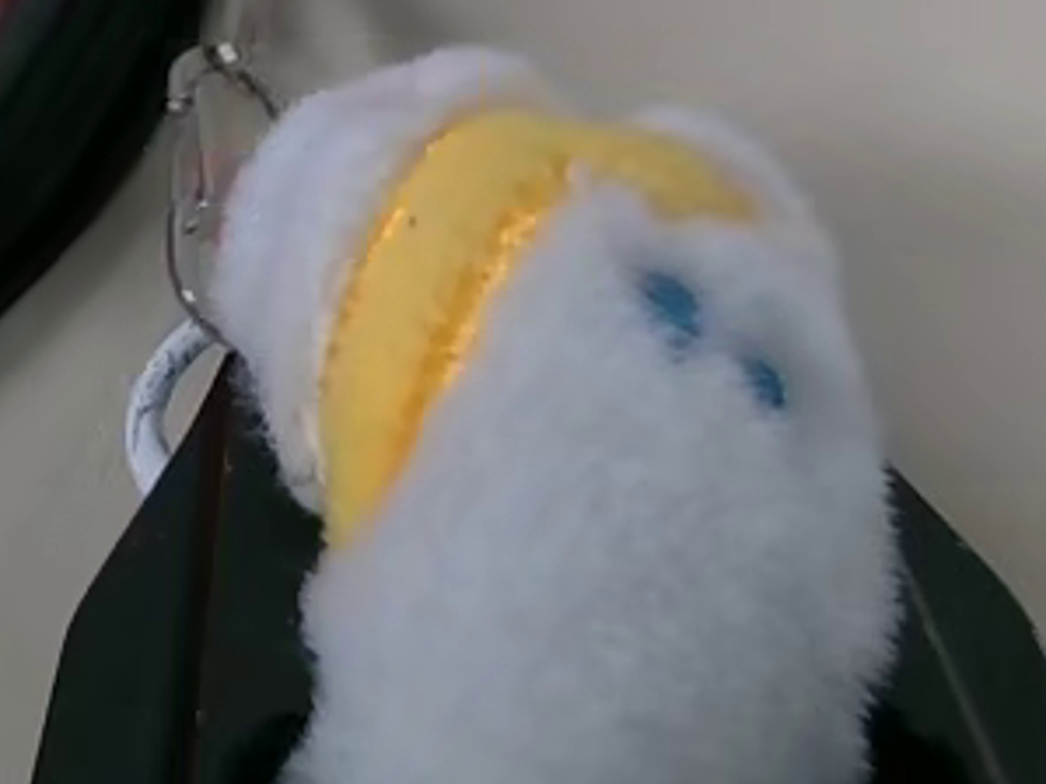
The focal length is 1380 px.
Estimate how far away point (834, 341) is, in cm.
6.7
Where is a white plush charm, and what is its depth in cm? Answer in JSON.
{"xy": [543, 337], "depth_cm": 6.3}
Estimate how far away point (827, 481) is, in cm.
6.3
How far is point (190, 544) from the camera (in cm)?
7.1
